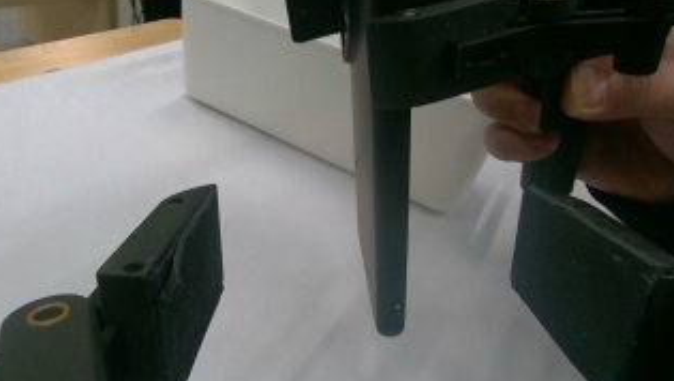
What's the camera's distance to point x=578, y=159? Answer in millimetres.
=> Approx. 213 mm.
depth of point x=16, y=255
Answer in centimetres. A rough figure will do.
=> Approx. 24 cm.
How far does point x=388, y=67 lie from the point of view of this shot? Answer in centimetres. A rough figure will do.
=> Approx. 12 cm.
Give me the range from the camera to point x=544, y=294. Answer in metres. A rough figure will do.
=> Approx. 0.10 m.
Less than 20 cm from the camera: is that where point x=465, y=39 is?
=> Yes.
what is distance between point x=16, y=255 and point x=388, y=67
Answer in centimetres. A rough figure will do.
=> Approx. 23 cm.
